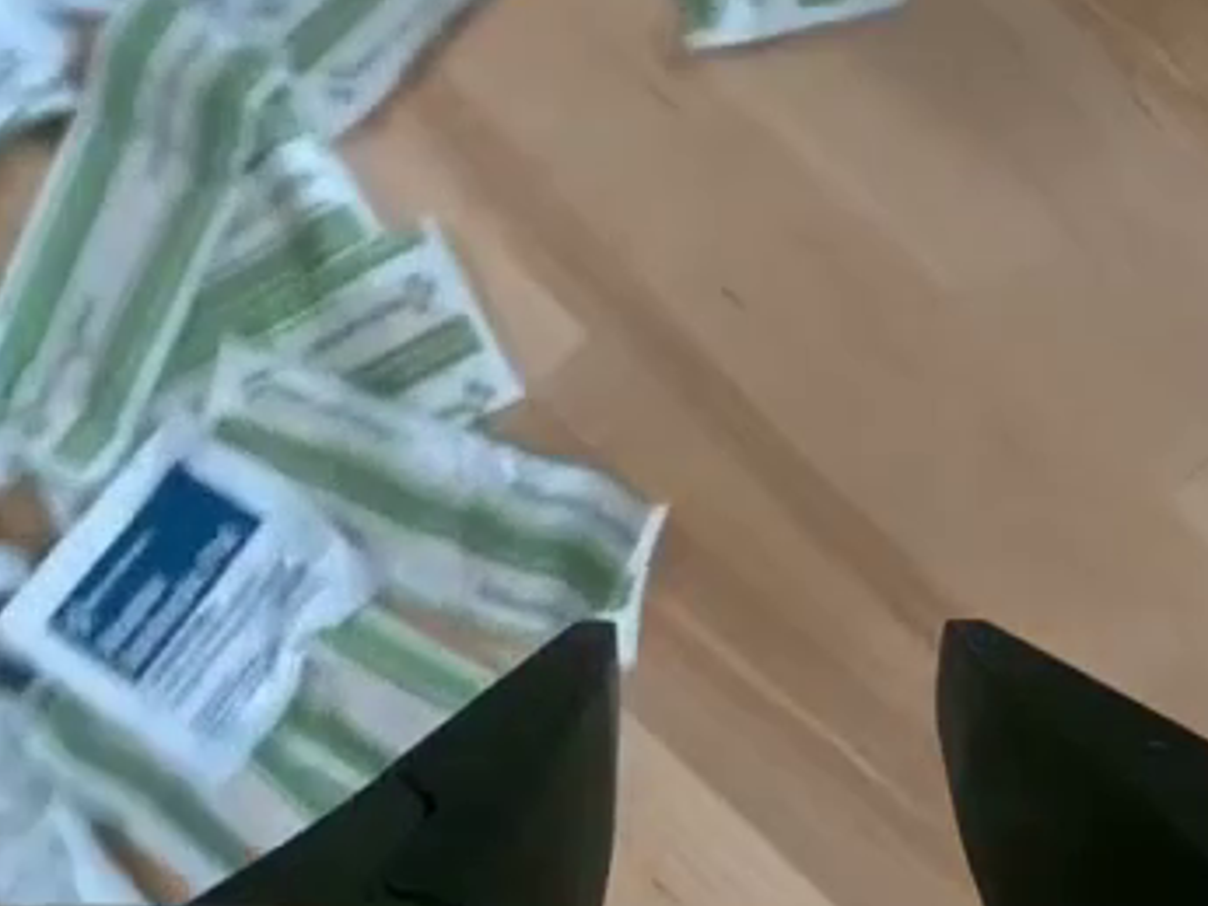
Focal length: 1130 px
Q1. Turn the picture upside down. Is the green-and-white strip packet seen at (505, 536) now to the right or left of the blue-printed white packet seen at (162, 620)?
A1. left

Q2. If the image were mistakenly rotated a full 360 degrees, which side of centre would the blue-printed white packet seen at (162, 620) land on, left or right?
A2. left

